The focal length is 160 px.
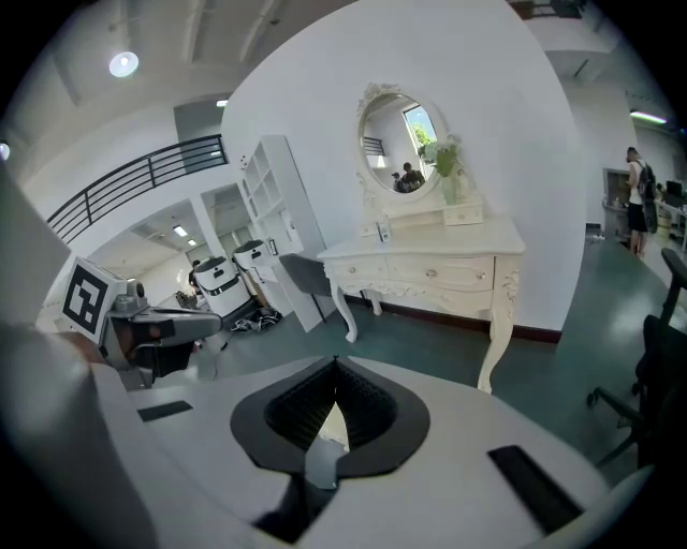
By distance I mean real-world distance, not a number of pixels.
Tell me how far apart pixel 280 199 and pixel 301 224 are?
302 mm

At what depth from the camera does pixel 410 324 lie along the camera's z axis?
1220 millimetres

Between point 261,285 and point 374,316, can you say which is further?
point 261,285

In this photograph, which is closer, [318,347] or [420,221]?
[420,221]

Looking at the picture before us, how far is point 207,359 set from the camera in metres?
1.643

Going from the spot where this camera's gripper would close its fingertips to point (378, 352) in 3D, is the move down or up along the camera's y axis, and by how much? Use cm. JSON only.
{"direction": "down", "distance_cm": 51.9}

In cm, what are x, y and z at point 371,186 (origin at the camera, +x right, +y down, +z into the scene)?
(20.7, -56.5, 95.7)

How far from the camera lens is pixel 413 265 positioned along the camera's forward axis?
1.925 feet

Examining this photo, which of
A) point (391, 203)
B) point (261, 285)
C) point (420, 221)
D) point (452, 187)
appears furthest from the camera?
point (261, 285)

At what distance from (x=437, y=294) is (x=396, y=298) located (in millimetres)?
794

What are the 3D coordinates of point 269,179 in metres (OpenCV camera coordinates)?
(-0.695, -0.946, 1.420)

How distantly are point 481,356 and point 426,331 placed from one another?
1.370 ft

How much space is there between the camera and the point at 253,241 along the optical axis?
2.483 metres

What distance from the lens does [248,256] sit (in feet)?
7.707

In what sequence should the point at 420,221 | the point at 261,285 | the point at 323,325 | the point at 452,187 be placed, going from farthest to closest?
the point at 261,285
the point at 323,325
the point at 420,221
the point at 452,187

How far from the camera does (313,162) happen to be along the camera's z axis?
3.977 ft

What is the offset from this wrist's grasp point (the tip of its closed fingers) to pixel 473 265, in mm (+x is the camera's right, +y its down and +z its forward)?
(419, -80, 309)

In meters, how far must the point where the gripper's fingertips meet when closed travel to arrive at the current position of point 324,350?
1.342

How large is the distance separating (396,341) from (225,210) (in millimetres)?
4388

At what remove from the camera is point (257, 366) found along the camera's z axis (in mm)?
1348

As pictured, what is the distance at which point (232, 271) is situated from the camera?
234.4 centimetres

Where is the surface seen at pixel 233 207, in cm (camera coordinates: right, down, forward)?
(-261.1, -164.5, 343.1)

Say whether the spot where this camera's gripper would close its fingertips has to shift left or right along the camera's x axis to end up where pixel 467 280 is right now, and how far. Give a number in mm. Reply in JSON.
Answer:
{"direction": "right", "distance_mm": 420}

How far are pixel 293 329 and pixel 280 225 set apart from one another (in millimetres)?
1309

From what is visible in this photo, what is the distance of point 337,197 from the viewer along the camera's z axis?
1238 mm

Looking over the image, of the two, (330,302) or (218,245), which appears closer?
(330,302)

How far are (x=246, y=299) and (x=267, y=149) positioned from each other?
2149 millimetres
